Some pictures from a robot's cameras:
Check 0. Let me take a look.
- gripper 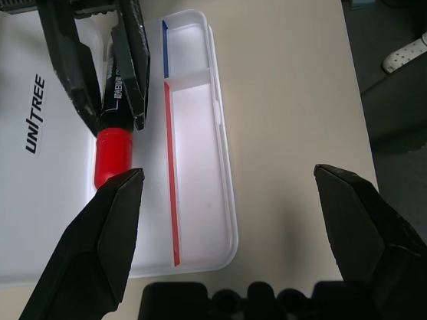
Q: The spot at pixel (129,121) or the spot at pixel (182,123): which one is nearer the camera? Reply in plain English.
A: The spot at pixel (129,121), it seems.
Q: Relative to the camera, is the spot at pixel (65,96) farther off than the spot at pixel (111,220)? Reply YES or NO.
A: YES
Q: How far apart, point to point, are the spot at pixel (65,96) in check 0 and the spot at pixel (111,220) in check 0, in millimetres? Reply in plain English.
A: Close to 150 mm.
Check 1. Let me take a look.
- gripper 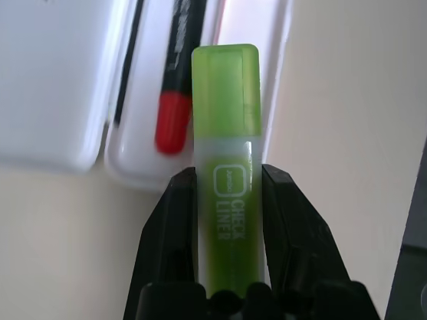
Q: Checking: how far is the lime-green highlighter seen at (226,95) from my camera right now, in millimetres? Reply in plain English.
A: I'd estimate 108 mm.
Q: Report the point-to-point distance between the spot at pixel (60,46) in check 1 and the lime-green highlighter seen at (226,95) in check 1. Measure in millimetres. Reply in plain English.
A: I'd say 123 mm.
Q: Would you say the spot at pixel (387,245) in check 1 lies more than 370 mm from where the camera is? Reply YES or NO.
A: NO
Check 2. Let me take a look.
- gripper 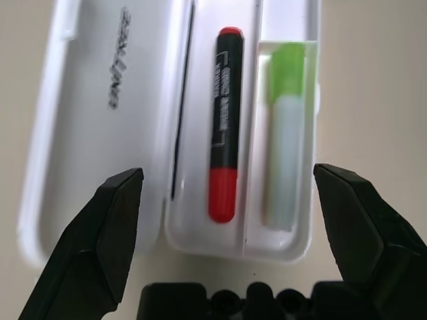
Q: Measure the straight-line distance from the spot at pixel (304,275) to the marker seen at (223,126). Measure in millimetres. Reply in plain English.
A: ~101 mm
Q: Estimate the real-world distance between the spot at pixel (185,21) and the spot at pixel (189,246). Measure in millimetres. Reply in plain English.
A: Best guess: 148 mm.
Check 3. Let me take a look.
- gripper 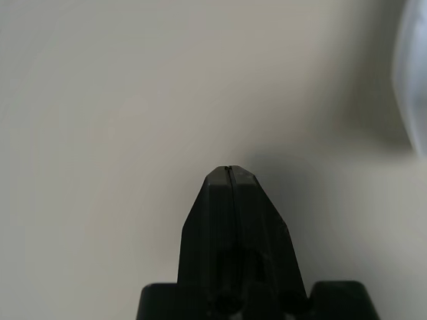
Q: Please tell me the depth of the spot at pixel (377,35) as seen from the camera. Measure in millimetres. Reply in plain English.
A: The spot at pixel (377,35) sits about 158 mm away.
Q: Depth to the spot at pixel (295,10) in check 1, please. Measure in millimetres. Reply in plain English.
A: Around 183 mm.
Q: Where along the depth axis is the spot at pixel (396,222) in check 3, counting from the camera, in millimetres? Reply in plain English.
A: Approximately 143 mm.
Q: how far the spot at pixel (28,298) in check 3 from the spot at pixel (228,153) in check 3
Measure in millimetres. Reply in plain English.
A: Roughly 191 mm in a straight line.
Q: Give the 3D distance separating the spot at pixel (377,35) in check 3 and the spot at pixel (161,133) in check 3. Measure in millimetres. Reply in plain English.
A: Looks like 135 mm.
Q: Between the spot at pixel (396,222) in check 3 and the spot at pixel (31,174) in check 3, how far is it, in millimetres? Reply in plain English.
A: Roughly 259 mm in a straight line.
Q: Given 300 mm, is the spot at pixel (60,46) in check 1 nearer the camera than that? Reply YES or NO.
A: YES
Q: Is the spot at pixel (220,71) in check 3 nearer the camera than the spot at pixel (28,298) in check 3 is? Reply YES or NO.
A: YES
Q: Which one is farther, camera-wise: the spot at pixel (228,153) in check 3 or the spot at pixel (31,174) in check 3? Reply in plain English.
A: The spot at pixel (31,174) in check 3 sits farther back.
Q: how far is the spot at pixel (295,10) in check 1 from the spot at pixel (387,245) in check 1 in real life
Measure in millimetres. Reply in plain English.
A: Around 146 mm, point to point.
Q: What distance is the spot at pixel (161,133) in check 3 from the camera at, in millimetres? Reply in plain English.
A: Depth: 201 mm.
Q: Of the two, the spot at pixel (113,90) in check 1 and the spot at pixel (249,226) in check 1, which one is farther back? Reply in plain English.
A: Probably the spot at pixel (113,90) in check 1.
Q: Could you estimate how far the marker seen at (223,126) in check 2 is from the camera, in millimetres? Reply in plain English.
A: 185 mm.
